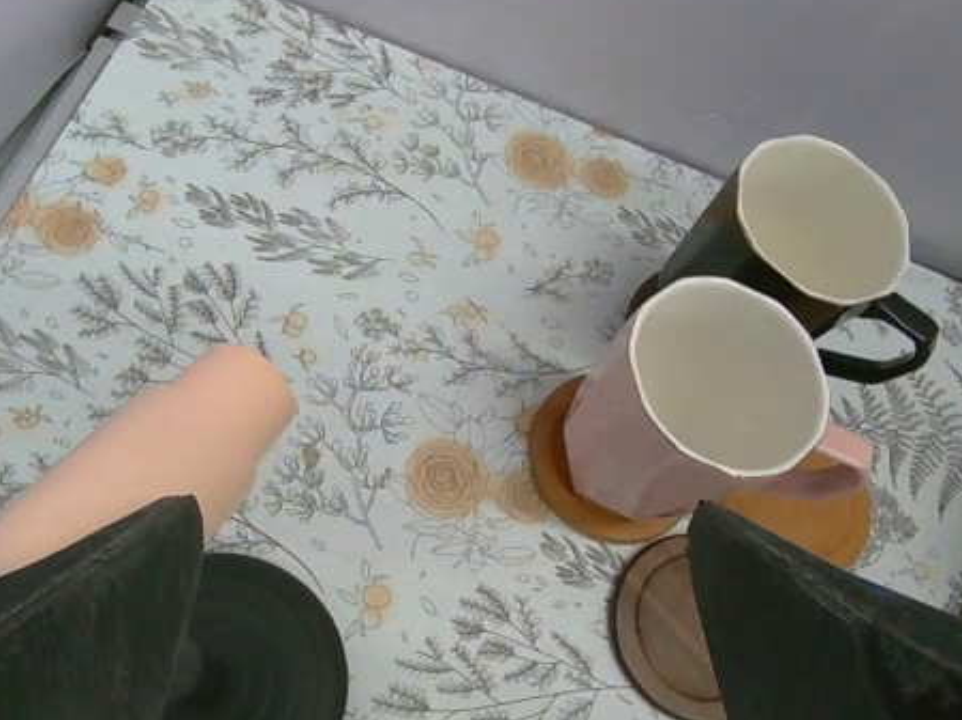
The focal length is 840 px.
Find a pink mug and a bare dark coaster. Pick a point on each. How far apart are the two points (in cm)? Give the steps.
Pink mug: at (706, 402), depth: about 35.6 cm
Bare dark coaster: at (657, 629), depth: about 39.5 cm
Difference in the image plane: about 10.6 cm
Depth difference = 39.5 - 35.6 = 3.9 cm
Total distance = sqrt(difference in the image plane^2 + depth difference^2) = sqrt(10.6^2 + 3.9^2) = 11.3 cm
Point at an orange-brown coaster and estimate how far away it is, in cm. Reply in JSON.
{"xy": [591, 520], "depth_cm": 40.7}
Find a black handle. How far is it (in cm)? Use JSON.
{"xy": [890, 308], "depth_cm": 36.2}
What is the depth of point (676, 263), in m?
0.396
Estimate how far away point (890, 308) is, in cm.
36.2
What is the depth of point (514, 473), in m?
0.413
